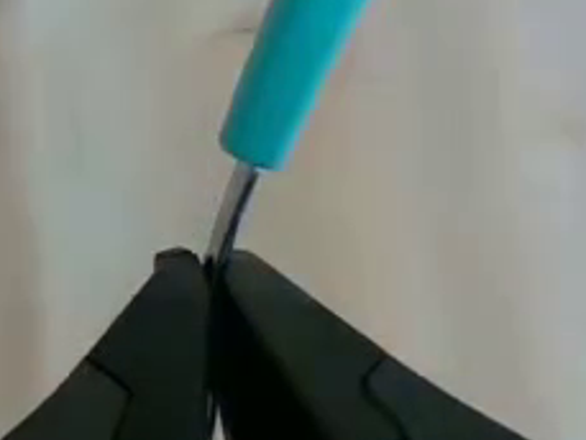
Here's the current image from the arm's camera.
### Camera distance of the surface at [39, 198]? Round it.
0.20m

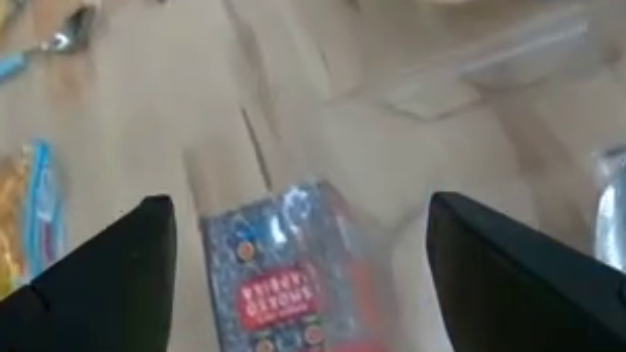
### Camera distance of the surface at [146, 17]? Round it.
0.44m

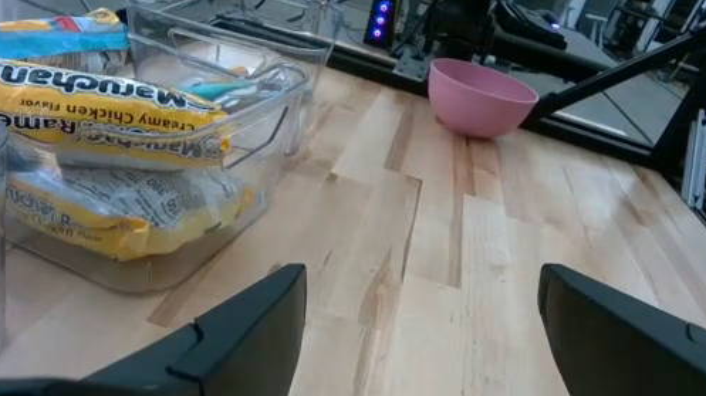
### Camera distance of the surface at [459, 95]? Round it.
0.56m

